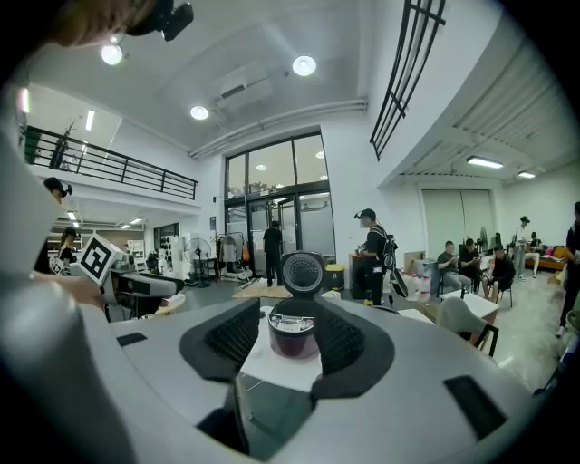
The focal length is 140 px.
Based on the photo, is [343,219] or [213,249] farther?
[213,249]

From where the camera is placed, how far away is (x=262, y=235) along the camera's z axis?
13.238 ft

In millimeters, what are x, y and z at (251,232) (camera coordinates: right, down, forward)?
(-1118, 105, 4147)

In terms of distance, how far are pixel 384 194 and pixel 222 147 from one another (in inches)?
203.80

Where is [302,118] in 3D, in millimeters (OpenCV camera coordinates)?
(436, -3308, 3413)

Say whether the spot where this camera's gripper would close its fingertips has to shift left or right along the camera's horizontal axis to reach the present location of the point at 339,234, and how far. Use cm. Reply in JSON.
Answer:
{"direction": "right", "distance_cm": 127.2}

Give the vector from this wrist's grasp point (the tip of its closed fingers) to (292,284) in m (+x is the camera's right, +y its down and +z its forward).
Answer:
(0.035, 0.282, 0.692)

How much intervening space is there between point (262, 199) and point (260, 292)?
2.611 m

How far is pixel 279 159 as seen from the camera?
4000mm

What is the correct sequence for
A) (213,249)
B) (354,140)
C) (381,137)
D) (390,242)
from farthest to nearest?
(213,249), (354,140), (381,137), (390,242)

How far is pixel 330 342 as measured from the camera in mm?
78

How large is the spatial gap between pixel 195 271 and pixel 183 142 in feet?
14.534

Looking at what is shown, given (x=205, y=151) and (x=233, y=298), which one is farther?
(x=205, y=151)

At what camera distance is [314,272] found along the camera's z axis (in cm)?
76.1

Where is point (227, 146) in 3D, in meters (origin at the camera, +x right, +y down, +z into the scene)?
(-2.136, -2.921, 4.168)

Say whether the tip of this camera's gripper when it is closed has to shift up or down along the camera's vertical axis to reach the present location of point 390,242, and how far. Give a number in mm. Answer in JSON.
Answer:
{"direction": "down", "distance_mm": 114}

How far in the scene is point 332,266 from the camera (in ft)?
9.928

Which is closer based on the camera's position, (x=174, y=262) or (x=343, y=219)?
(x=343, y=219)

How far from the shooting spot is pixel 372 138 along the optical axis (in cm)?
274.8

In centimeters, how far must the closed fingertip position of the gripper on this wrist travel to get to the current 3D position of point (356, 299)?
290.3

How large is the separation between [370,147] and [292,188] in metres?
2.406

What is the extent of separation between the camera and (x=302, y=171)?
376.5cm

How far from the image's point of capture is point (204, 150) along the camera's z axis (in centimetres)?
411.3

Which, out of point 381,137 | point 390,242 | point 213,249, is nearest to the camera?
point 390,242

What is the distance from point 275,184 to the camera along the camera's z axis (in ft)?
13.056

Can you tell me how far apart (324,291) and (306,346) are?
2709 millimetres

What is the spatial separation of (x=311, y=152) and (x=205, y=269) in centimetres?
487.9
